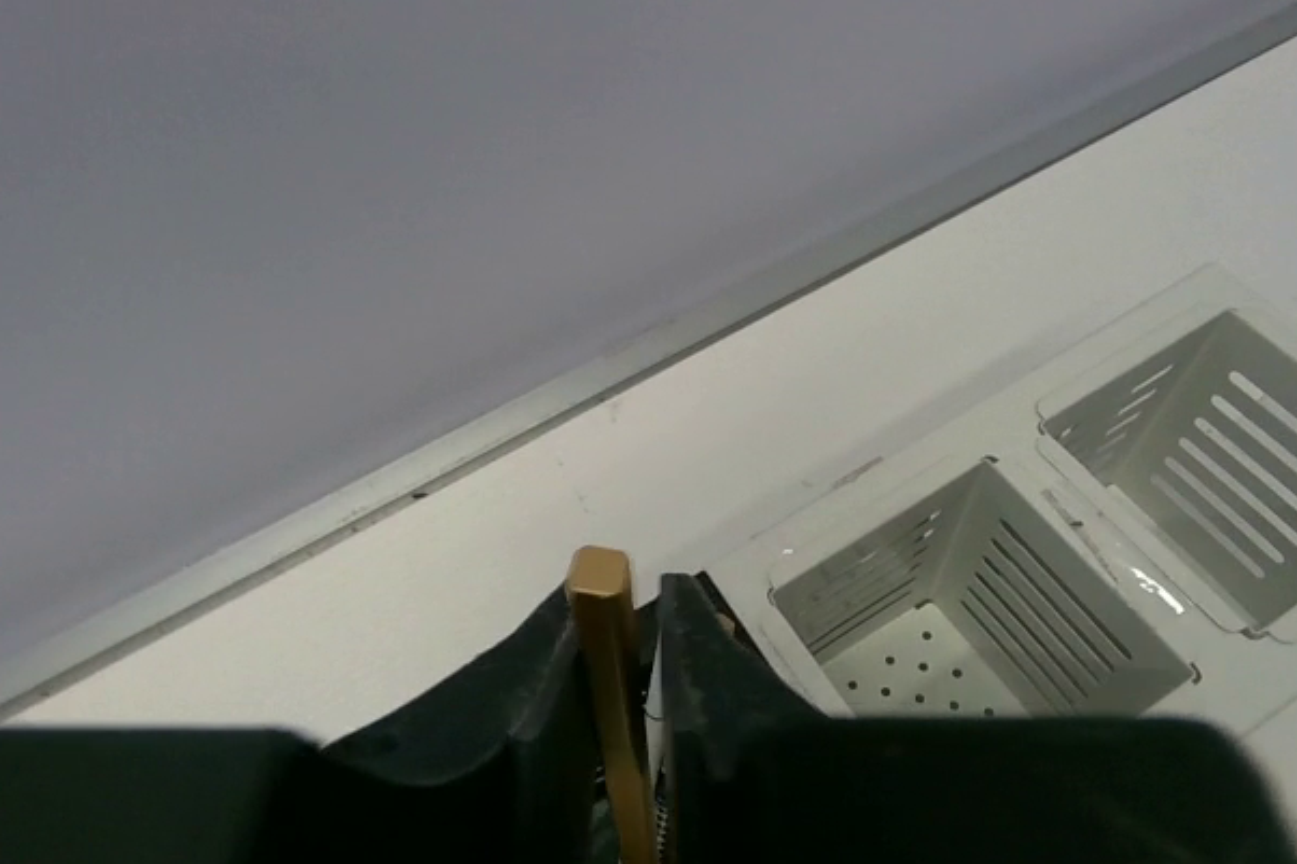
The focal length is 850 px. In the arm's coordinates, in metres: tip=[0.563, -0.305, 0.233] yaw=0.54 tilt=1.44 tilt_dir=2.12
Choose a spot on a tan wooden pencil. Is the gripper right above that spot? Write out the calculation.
Tan wooden pencil: at (608, 697)
Spot straight below the gripper: (696, 811)
Error right in the image ≈ -0.001 m
Error up in the image ≈ -0.024 m, after correcting for the viewing angle (in raw pixels, the point is above the landing spot)
Image right, in the arm's axes = (cos(yaw), sin(yaw)) = (cos(0.54), sin(0.54)) = (0.858, 0.514)
Image up, in the arm's axes = (-sin(yaw), cos(yaw)) = (-0.514, 0.858)
Move = error right × image right + error up × image up = -0.001 × (0.858, 0.514) + (-0.024) × (-0.514, 0.858) = (0.011, -0.021) m
Goal = tip + move = (0.563, -0.305) + (0.011, -0.021) = (0.574, -0.326) m
Length of the move = √(0.011² + (-0.021)²) = 0.024 m
Lined up (within 0.02 m)? 0.024 ≥ 0.02, so no
